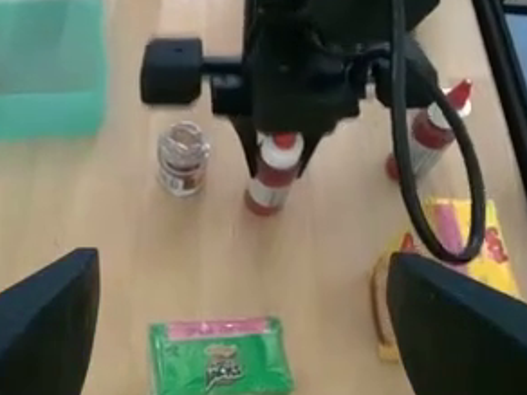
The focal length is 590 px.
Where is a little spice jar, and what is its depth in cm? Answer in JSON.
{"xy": [181, 161], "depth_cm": 44.4}
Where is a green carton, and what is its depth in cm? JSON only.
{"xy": [222, 372], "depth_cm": 29.5}
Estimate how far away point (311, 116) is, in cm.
32.1
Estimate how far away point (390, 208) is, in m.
0.490
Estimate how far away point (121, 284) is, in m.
0.444
